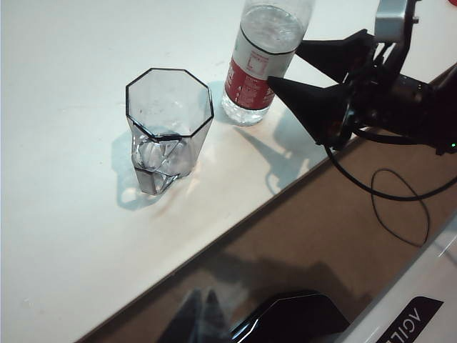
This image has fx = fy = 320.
gripper advance needed to reach the bottle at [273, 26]: 265 millimetres.
the bottle lateral position vs fingertips: 43 millimetres to the right.
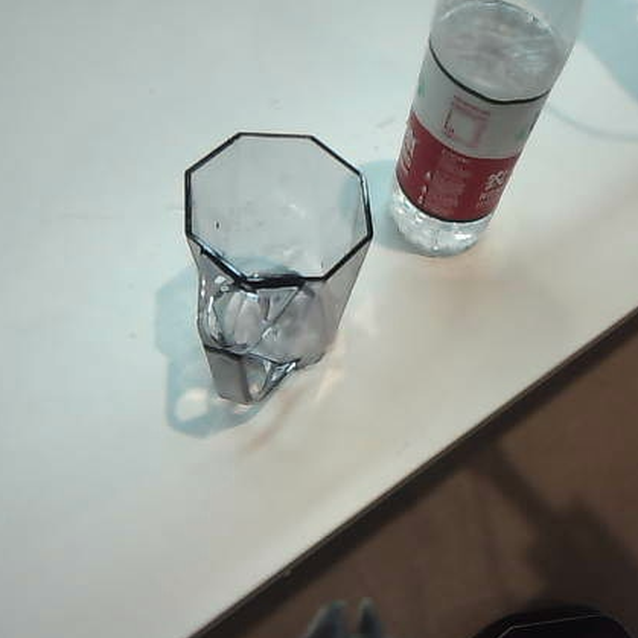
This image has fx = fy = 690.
gripper advance needed to reach the bottle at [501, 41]: 266 millimetres.
the bottle lateral position vs fingertips: 43 millimetres to the right.
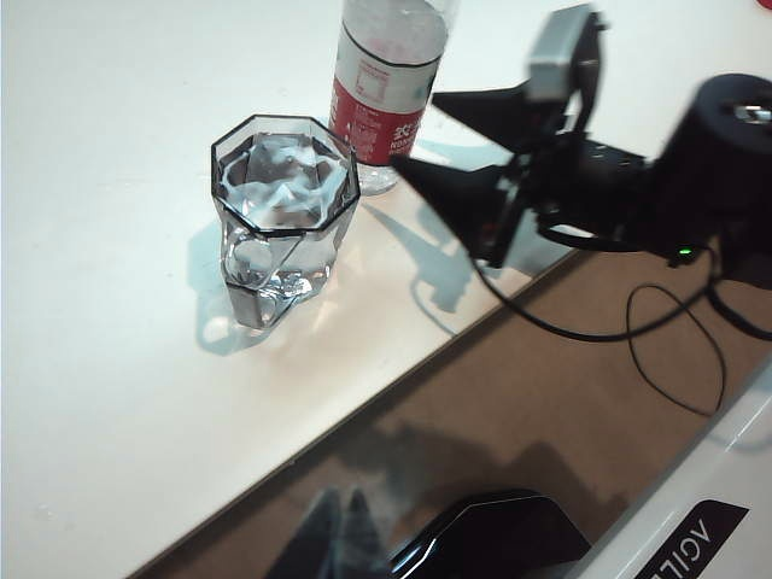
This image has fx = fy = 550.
gripper advance needed to reach the bottle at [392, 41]: 270 millimetres.
the bottle lateral position vs fingertips: 5 millimetres to the right.
